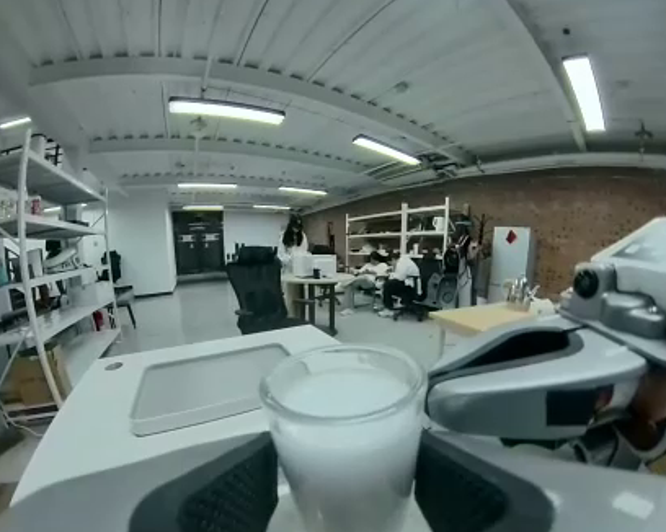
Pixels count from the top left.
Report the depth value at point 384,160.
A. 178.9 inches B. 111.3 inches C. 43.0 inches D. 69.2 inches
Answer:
A.
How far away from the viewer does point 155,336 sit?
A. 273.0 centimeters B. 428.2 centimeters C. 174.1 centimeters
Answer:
A.
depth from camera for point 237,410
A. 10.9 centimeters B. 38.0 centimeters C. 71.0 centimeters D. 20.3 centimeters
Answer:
B.
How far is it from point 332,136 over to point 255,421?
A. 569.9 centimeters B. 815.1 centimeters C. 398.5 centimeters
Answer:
C.
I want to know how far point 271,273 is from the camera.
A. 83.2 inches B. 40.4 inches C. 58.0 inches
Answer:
A.
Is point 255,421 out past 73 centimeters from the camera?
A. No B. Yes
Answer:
A.
